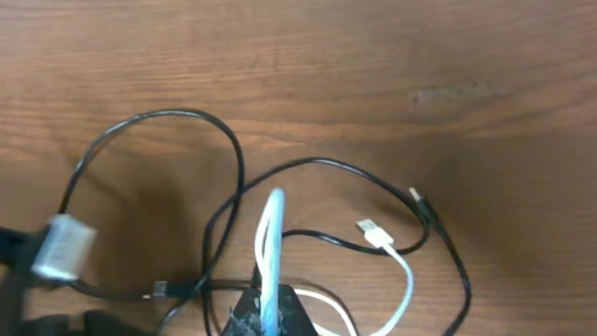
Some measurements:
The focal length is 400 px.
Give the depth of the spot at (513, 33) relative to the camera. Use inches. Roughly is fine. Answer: 15 inches
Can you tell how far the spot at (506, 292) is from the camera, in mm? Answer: 315 millimeters
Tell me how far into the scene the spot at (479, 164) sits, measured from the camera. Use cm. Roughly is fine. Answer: 35 centimeters
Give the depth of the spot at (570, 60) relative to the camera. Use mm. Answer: 375 millimeters
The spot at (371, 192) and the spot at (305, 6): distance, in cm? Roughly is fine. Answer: 21 centimeters
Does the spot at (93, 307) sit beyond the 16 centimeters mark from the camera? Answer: Yep
